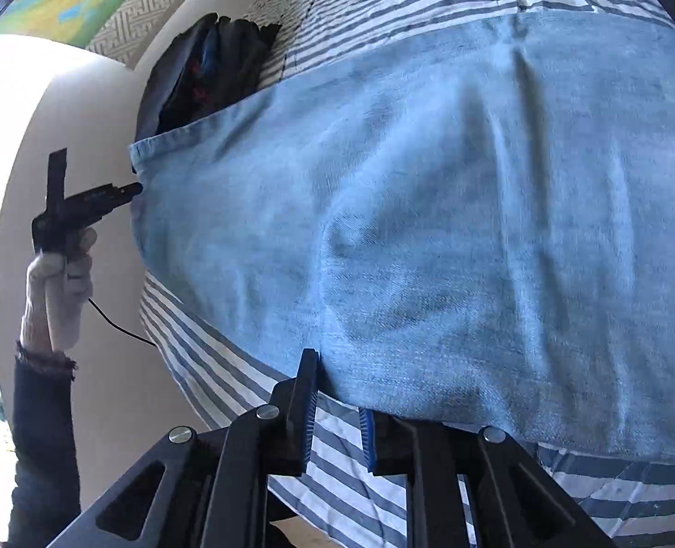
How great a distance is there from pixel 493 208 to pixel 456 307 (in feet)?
0.132

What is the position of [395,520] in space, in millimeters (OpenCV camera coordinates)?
(32, 130, 107)

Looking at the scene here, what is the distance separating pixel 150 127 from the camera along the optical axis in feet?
0.875

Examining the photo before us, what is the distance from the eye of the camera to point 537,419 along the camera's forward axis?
6.8 cm

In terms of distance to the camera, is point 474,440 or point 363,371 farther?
point 363,371

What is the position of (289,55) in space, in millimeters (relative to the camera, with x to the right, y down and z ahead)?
(-54, -254, 257)

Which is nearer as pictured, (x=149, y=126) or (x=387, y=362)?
(x=387, y=362)

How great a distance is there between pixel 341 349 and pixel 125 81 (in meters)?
0.694

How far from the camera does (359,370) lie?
95 millimetres

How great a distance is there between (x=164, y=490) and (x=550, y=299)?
0.405ft

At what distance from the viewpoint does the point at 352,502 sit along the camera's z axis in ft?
0.419

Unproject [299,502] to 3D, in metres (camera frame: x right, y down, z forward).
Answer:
(-0.026, 0.160, 0.153)

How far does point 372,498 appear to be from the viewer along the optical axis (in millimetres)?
121

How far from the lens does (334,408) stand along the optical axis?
0.151 metres

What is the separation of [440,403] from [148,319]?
1.787 ft

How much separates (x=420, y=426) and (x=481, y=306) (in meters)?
0.045

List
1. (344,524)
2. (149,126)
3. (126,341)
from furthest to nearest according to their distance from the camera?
(126,341), (149,126), (344,524)

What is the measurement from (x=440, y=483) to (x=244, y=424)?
2.08 inches

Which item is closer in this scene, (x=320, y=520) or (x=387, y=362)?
(x=387, y=362)

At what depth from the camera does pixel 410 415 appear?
7.8cm

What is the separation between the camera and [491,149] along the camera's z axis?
3.67 inches

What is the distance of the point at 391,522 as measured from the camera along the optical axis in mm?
108

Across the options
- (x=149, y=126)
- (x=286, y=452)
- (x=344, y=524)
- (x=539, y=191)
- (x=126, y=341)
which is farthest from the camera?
(x=126, y=341)
